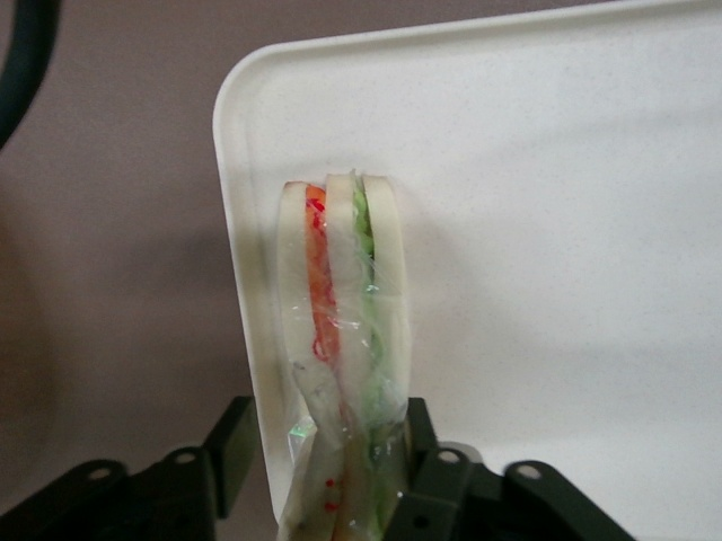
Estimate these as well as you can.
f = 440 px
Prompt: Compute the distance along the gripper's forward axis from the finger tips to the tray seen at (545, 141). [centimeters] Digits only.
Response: 3.8

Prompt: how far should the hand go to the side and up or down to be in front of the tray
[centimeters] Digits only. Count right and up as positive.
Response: (8.9, 10.5)

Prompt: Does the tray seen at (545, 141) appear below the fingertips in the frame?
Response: no

